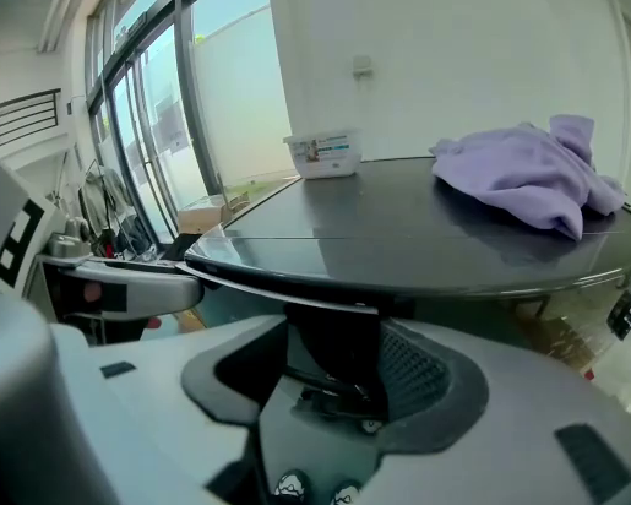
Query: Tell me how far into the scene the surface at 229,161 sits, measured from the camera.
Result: Roughly 1258 mm from the viewpoint.
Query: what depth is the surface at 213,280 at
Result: The camera is 134 mm from the surface at 213,280.
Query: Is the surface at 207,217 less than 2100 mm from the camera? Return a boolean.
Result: True
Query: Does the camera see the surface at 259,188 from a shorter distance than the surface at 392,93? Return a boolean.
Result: False
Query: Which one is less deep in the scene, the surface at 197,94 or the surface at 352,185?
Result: Closer: the surface at 352,185
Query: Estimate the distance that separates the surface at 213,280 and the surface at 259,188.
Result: Somewhere around 1330 mm.
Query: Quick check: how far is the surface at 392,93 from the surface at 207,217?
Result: Best guess: 1179 mm.
